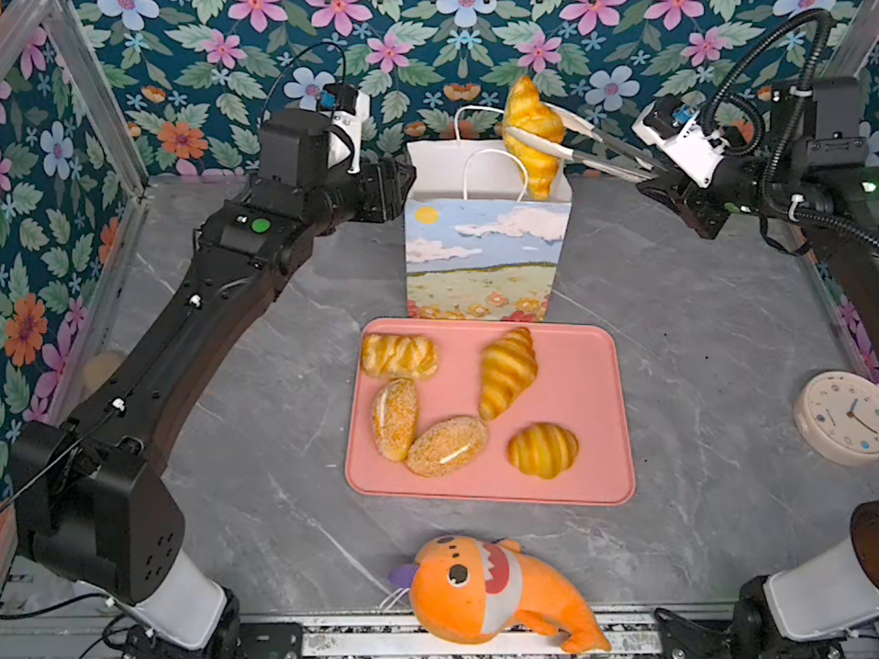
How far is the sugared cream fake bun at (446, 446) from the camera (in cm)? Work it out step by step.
True span ≈ 10.8 cm
Edge pixels: (416, 475), (475, 416)
Apparent span = √((475 − 416)² + (475 − 416)²) = 83 px
Focal length ≈ 670 px
Distance = focal length × true span ÷ apparent span = 670 × 10.8 ÷ 83 = 87.2 cm
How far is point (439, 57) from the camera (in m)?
1.080
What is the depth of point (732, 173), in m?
0.636
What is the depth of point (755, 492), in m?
0.878
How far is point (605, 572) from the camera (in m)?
0.819
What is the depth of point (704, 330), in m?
1.038
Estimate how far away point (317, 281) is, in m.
1.095
